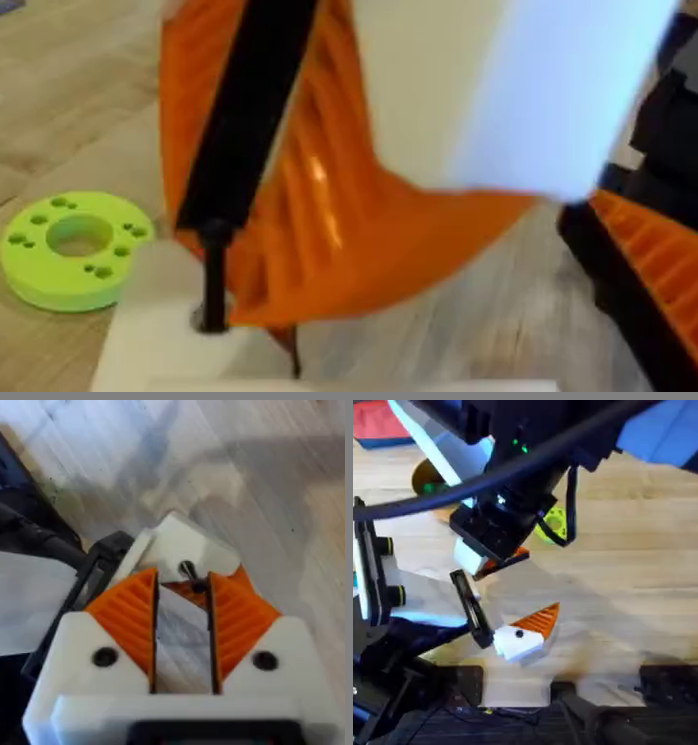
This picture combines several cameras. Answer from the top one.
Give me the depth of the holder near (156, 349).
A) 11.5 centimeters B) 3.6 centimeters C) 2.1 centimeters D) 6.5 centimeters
A
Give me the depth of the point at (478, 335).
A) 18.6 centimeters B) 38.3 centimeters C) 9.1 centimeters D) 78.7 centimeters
B
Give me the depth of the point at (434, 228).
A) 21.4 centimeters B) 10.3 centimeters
B
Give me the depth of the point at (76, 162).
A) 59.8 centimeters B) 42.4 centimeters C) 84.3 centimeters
B
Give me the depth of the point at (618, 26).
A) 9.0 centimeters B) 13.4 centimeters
A
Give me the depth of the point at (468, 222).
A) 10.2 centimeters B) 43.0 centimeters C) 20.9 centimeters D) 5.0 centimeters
A
